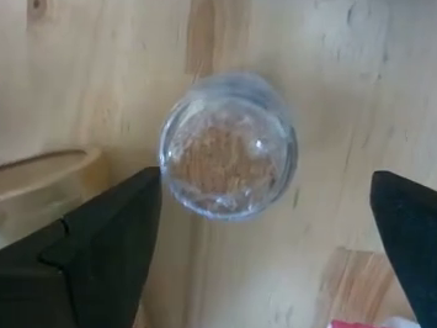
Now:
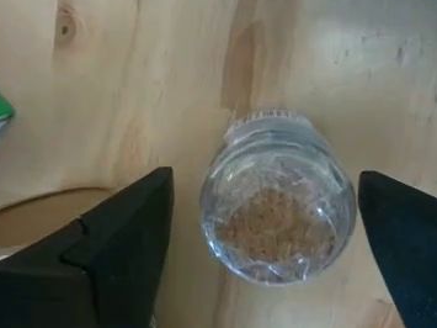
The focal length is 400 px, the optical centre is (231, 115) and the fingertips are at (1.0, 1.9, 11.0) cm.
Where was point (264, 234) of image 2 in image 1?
[213, 171]
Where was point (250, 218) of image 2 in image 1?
[200, 157]
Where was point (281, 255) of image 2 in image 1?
[229, 189]
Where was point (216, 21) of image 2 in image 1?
out of view
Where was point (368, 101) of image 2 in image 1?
[322, 62]
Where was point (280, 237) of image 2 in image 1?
[227, 173]
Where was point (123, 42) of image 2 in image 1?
[92, 14]
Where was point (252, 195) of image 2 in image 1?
[202, 136]
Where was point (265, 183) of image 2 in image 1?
[214, 126]
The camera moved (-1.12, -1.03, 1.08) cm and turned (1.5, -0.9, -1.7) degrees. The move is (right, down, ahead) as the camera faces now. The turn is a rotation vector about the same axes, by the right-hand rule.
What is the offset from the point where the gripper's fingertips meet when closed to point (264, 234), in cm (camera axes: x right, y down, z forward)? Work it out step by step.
Same point in image 1: (213, 171)
Lens distortion: small
Without the rotation = (213, 171) rotated by (-1.5, 0.9, 1.7) degrees = (217, 181)
Disparity in y = 181 - 234 = -53 px
Pixels from centre = 181 - 115 = 66 px
Depth = (focal length * move down - pixels from centre * move ahead) / disparity = (400 * (-1.03) - 66 * 1.08) / (-53) = (-412 - 71.28) / (-53) = -483.28 / (-53) = 9.1 cm
Right of the camera = (x - centre x) * depth / focal length = (264 - 231) * 9.1 / 400 = 0.8 cm
Down from the camera = (y - centre y) * depth / focal length = (234 - 115) * 9.1 / 400 = 2.7 cm
Offset = (right, down, depth) - fingertips = (0.8, 2.7, 9.1) - (1.0, 1.9, 11.0) = (-0.2, 0.8, -1.9) cm
Between the fingers? yes
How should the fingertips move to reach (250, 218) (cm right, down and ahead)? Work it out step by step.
Same point in image 1: (200, 157)
Lens distortion: small
Without the rotation = (200, 157) rotated by (-1.5, 0.9, 1.7) degrees = (205, 167)
Disparity in y = 167 - 218 = -51 px
Pixels from centre = 167 - 115 = 52 px
Depth = (focal length * move down - pixels from centre * move ahead) / disparity = (400 * (-1.03) - 52 * 1.08) / (-51) = (-412 - 56.16) / (-51) = -468.16 / (-51) = 9.2 cm
Right of the camera = (x - centre x) * depth / focal length = (250 - 231) * 9.2 / 400 = 0.4 cm
Down from the camera = (y - centre y) * depth / focal length = (218 - 115) * 9.2 / 400 = 2.4 cm
Offset = (right, down, depth) - fingertips = (0.4, 2.4, 9.2) - (1.0, 1.9, 11.0) = (-0.6, 0.5, -1.8) cm
Between the fingers? yes
